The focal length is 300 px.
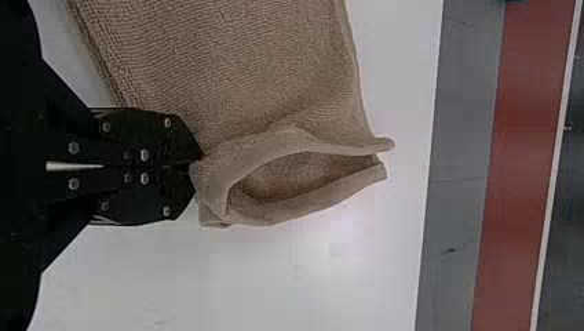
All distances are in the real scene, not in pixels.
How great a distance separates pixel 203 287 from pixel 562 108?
105.03 inches

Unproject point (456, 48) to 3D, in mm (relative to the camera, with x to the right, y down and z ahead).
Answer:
(795, -572, 1473)

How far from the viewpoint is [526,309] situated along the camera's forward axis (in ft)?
6.925

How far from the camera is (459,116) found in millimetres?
1538

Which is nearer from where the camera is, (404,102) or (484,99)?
(404,102)

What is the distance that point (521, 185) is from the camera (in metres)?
1.900

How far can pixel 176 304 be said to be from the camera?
211mm

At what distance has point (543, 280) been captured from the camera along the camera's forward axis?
218.9 centimetres

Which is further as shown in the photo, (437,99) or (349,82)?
(437,99)

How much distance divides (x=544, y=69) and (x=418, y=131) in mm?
2229

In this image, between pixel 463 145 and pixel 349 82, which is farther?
pixel 463 145

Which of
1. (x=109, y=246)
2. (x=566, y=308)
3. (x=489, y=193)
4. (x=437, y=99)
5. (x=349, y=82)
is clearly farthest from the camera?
(x=566, y=308)

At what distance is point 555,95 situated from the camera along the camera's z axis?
198.7 cm

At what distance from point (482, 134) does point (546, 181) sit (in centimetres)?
85.1

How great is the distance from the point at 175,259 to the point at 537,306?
2881 millimetres

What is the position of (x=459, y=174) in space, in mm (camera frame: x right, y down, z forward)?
(869, 54, 1588)

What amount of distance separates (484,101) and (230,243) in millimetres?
1807

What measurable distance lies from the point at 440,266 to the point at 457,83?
96.3 centimetres

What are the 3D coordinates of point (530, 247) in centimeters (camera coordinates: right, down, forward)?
(161.9, 57.5, 204.5)

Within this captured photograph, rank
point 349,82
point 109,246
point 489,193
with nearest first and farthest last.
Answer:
1. point 109,246
2. point 349,82
3. point 489,193

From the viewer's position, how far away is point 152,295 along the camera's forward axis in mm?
203

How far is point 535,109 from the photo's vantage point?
188.1 centimetres

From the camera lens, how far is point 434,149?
147.7 cm
